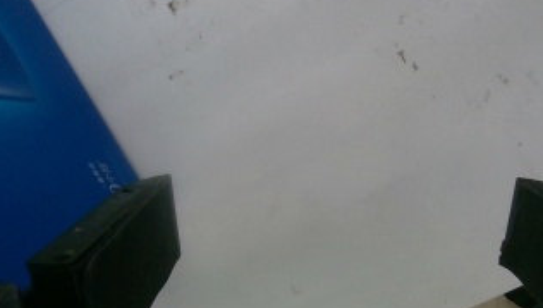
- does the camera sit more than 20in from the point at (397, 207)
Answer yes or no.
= No
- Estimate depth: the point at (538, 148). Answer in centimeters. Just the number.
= 21
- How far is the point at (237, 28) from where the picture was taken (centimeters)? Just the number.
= 23
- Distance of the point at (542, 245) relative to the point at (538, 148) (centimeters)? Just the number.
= 17
